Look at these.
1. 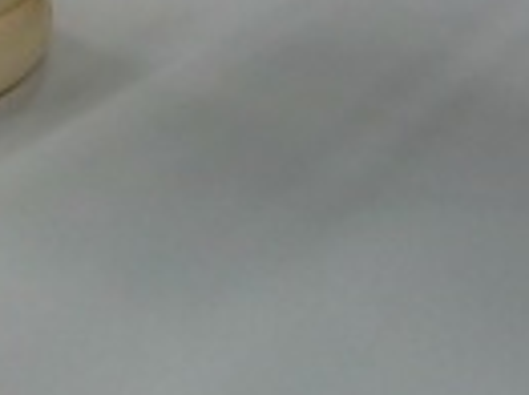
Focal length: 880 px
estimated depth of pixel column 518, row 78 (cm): 38.3
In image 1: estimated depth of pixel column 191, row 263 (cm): 26.9
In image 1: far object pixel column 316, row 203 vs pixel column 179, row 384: pixel column 316, row 203
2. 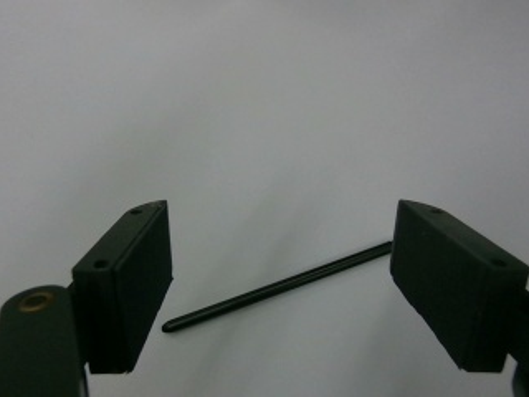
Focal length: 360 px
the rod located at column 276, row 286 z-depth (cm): 17.1
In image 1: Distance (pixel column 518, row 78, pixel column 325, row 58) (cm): 8.5
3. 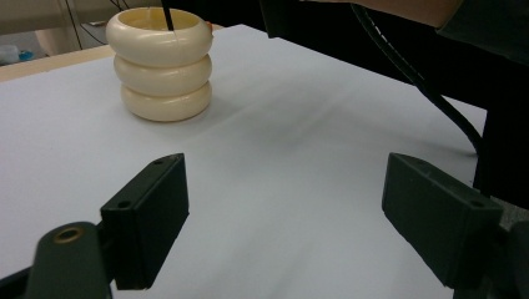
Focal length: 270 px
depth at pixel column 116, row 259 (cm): 6.8
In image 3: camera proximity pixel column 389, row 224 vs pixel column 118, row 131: pixel column 389, row 224
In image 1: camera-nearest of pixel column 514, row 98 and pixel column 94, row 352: pixel column 94, row 352
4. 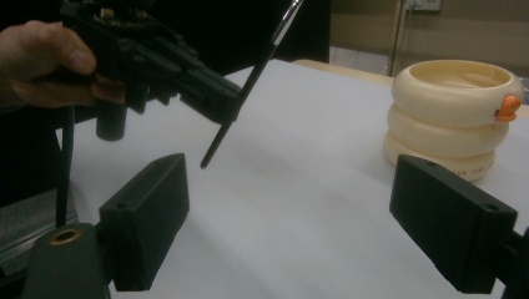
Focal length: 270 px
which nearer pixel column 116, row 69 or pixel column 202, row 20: pixel column 116, row 69
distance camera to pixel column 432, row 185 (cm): 8.0
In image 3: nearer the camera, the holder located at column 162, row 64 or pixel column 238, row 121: holder located at column 162, row 64
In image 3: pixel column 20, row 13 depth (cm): 120.2
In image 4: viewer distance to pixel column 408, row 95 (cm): 24.9
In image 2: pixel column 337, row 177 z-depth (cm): 19.1
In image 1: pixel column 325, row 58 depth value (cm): 37.5
